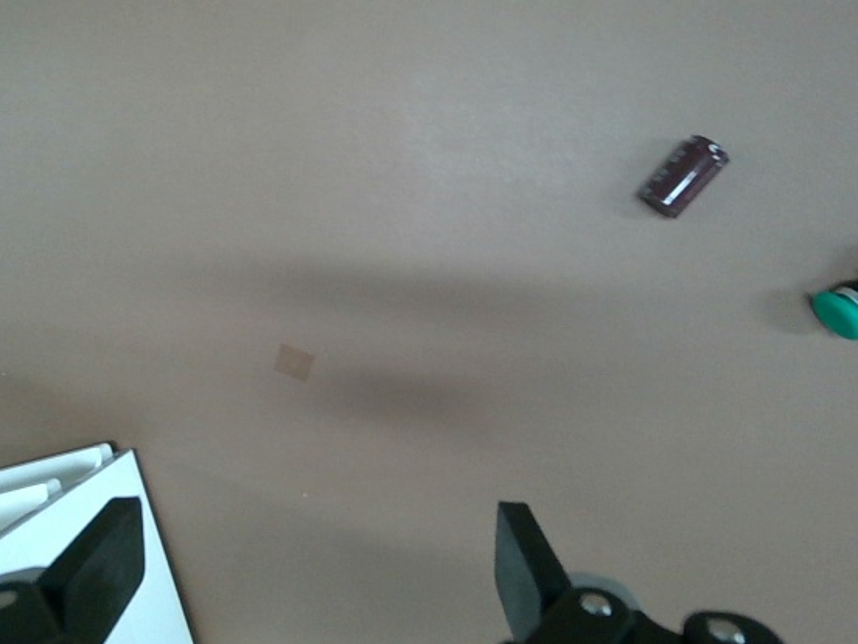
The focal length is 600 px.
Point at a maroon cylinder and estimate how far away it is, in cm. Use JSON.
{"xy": [697, 159], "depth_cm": 39.9}
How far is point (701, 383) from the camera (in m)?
0.45
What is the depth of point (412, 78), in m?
0.45
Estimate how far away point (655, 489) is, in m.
0.46
